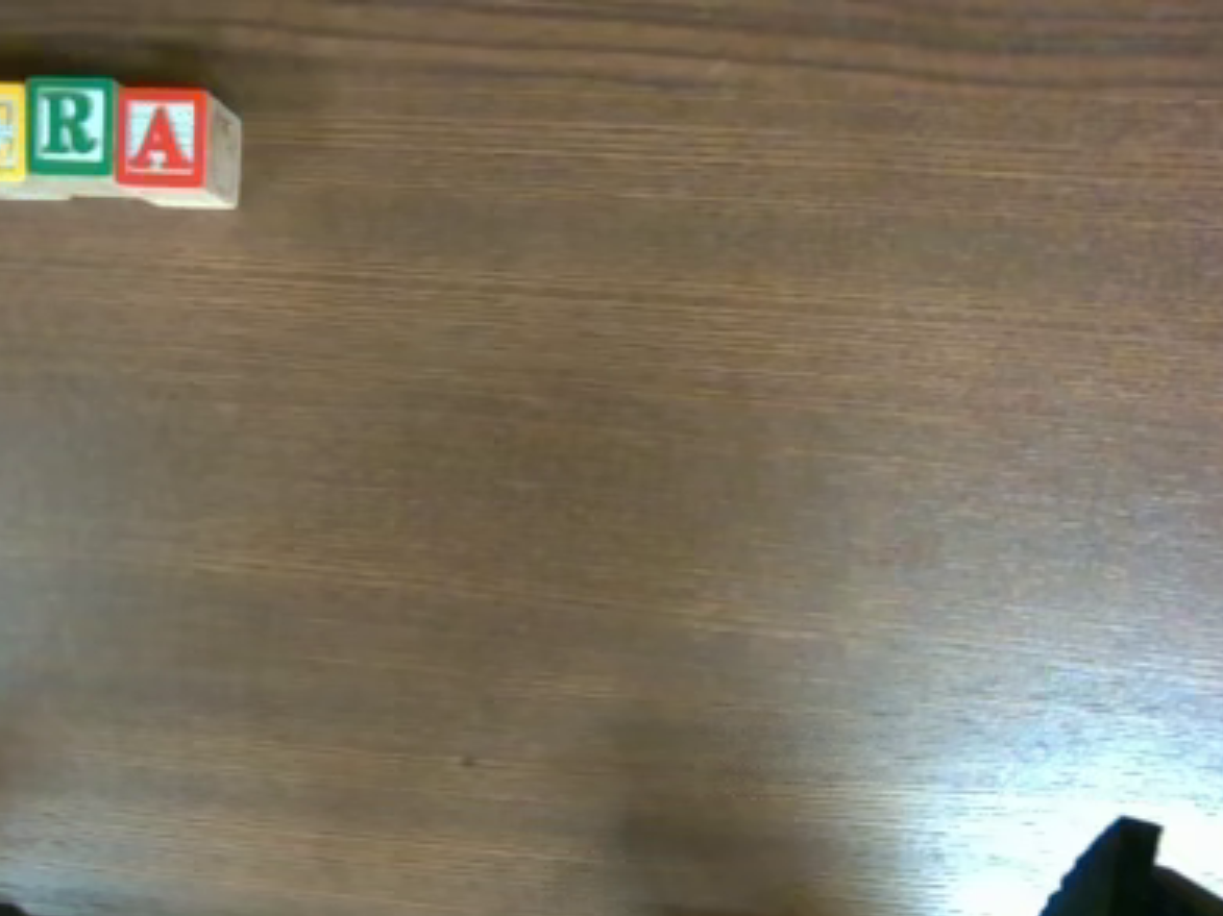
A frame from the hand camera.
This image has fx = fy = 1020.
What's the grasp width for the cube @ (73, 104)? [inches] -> approximately 1.1in
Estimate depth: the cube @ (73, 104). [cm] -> approximately 32.2cm
